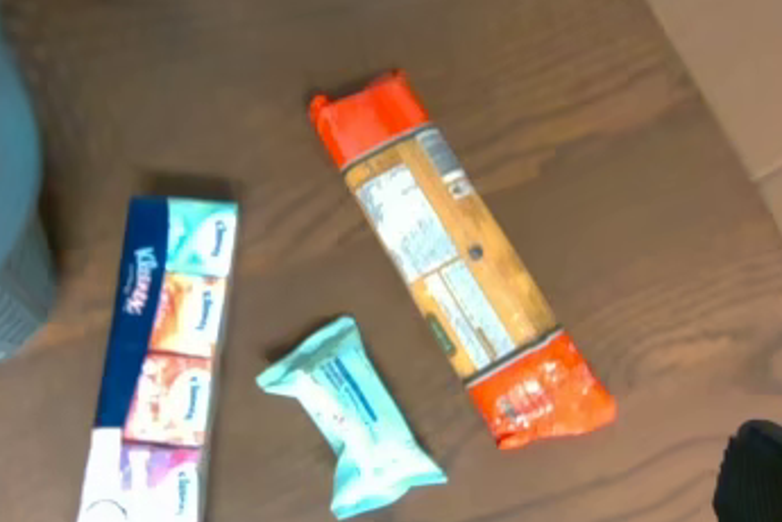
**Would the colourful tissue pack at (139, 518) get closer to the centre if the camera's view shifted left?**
yes

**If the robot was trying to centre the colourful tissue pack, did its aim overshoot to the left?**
no

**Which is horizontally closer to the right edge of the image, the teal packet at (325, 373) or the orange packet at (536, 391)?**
the orange packet

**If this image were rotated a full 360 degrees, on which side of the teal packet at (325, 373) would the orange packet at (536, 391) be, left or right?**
right

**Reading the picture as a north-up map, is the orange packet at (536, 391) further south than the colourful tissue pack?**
no

